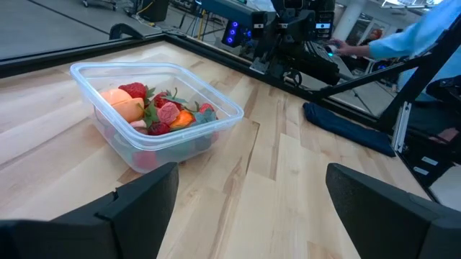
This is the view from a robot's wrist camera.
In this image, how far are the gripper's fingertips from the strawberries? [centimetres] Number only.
22.0
